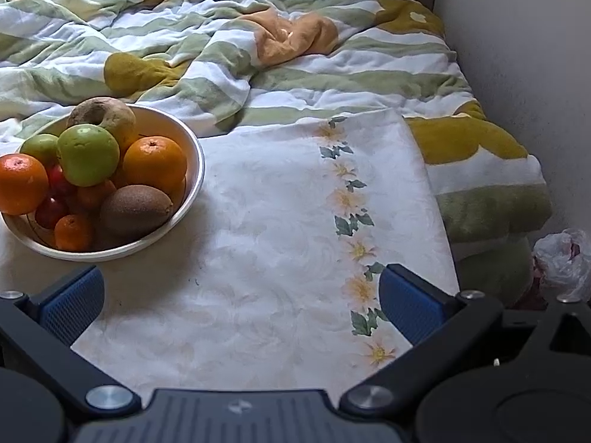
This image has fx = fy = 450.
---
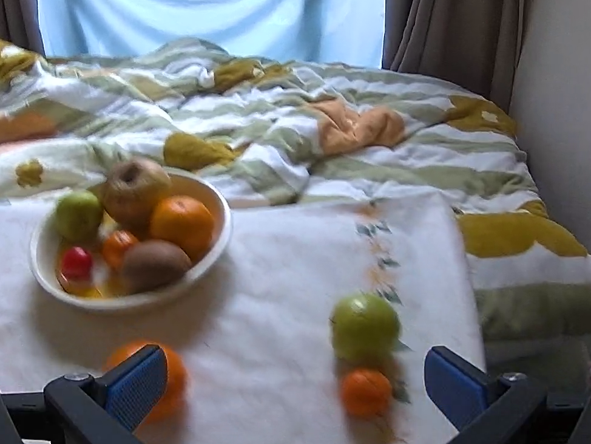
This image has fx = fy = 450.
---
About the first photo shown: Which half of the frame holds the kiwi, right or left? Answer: Left
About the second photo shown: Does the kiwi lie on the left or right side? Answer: Left
